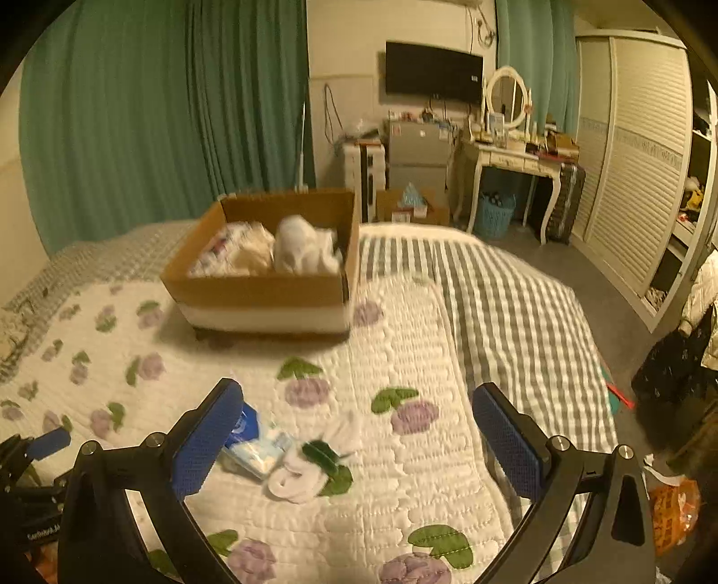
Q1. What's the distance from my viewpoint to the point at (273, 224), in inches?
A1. 16.3 inches.

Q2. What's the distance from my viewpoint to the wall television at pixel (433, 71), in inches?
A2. 55.7 inches.

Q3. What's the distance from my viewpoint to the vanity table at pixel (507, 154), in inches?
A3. 58.5 inches.

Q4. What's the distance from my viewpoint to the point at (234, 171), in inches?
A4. 75.8 inches.

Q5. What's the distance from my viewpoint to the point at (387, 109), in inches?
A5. 65.5 inches.

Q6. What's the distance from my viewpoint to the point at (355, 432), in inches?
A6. 9.9 inches.

